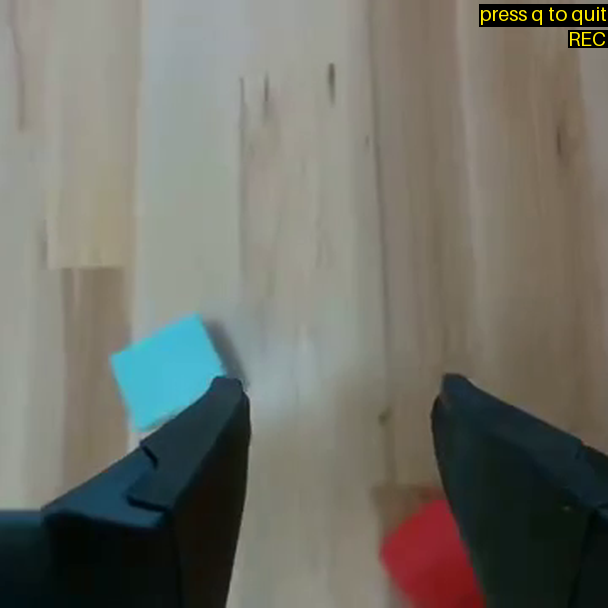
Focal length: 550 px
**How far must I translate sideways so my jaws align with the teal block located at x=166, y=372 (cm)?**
5.4 cm to the left, approximately.

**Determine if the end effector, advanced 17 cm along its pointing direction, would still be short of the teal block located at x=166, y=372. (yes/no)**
no

